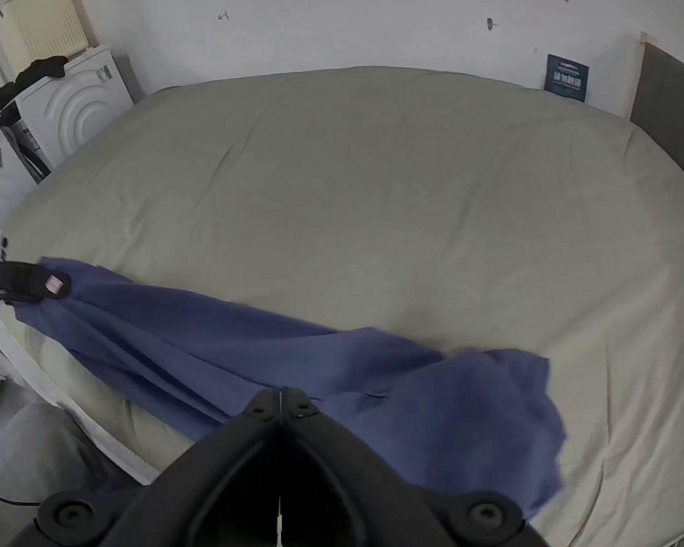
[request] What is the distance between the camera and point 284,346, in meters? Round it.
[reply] ~0.27 meters.
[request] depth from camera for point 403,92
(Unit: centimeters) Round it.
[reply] ~68 centimeters.
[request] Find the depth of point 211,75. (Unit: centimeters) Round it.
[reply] ~106 centimeters.
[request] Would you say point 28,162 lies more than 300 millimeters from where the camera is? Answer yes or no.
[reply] Yes.
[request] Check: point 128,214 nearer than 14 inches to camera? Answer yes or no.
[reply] No.
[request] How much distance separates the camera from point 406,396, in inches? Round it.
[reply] ~9 inches.
